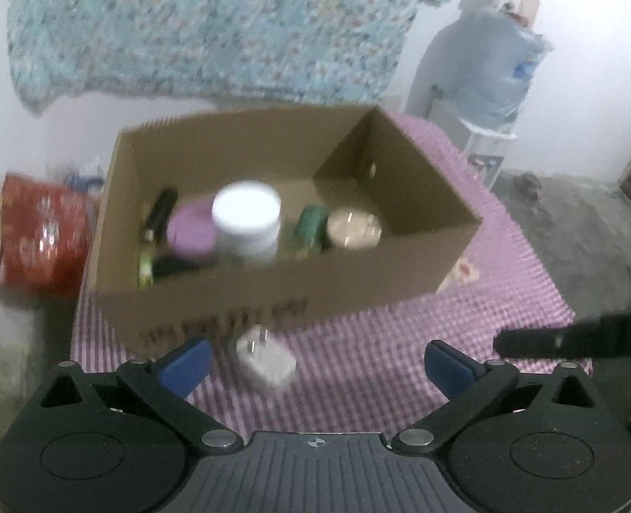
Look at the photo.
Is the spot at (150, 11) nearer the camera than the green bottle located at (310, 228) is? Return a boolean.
false
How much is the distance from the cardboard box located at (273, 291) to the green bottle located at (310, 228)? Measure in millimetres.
118 mm
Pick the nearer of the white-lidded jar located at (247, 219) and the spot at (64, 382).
the spot at (64, 382)
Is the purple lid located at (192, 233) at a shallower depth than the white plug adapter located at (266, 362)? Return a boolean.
false
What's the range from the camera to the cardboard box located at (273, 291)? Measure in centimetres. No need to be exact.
23 cm
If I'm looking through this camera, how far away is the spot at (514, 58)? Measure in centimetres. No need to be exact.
75 cm
